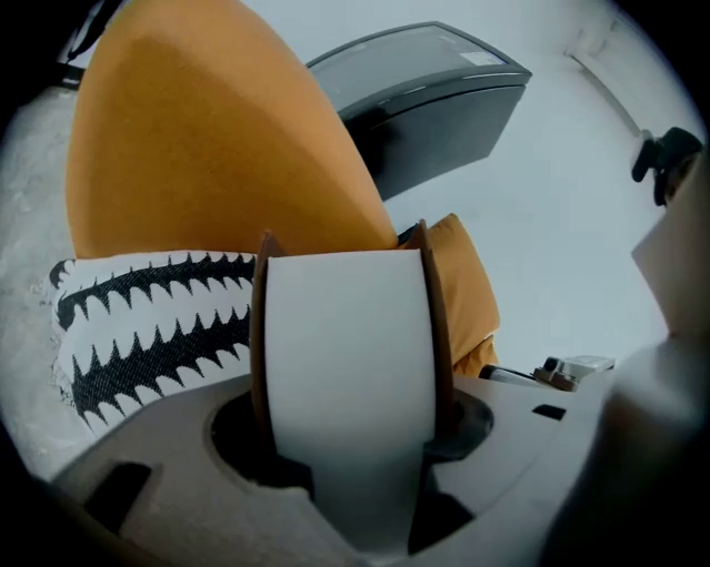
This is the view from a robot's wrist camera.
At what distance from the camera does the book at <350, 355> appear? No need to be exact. Approximately 0.07 m.
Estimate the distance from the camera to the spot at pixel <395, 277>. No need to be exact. Approximately 0.08 m.
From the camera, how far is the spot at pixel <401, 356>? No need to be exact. Approximately 0.07 m.
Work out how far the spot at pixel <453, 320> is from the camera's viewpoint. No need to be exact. Approximately 0.37 m.
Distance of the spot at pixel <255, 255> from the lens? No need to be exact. Approximately 0.18 m.
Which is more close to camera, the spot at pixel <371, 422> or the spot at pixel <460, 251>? The spot at pixel <371, 422>.
